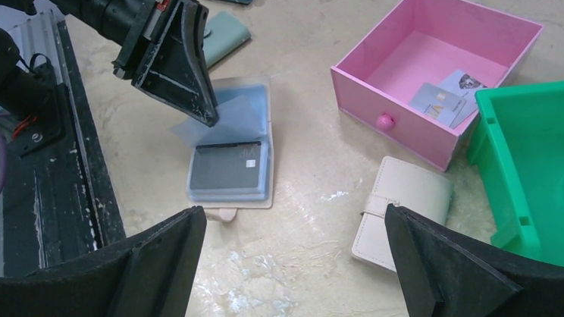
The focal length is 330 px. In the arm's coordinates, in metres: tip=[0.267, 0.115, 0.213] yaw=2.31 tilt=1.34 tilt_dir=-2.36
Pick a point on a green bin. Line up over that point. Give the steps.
Green bin: at (543, 143)
Going straight down, the gripper lands at: (338, 297)
Gap right in the picture ≈ 0.227 m
Gap up in the picture ≈ 0.134 m
Picture right, in the arm's axes = (cos(yaw), sin(yaw)) = (cos(2.31), sin(2.31)) = (-0.674, 0.739)
Picture up, in the arm's axes = (-sin(yaw), cos(yaw)) = (-0.739, -0.674)
Move = gap right × picture right + gap up × picture up = 0.227 × (-0.674, 0.739) + 0.134 × (-0.739, -0.674) = (-0.252, 0.077) m
Target = tip + move = (0.267, 0.115) + (-0.252, 0.077) = (0.015, 0.192) m
Length of the move = √((-0.252)² + 0.077²) = 0.264 m
Lined up already (within 0.02 m)? 0.264 ≥ 0.02, so no
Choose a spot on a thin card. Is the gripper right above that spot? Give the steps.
Thin card: at (435, 102)
Going straight down, the gripper lands at: (338, 297)
Gap right in the picture ≈ 0.134 m
Gap up in the picture ≈ 0.203 m
Picture right, in the arm's axes = (cos(yaw), sin(yaw)) = (cos(2.31), sin(2.31)) = (-0.674, 0.739)
Picture up, in the arm's axes = (-sin(yaw), cos(yaw)) = (-0.739, -0.674)
Move = gap right × picture right + gap up × picture up = 0.134 × (-0.674, 0.739) + 0.203 × (-0.739, -0.674) = (-0.240, -0.038) m
Target = tip + move = (0.267, 0.115) + (-0.240, -0.038) = (0.027, 0.077) m
Length of the move = √((-0.240)² + (-0.038)²) = 0.243 m
Lined up (within 0.02 m)? 0.243 ≥ 0.02, so no
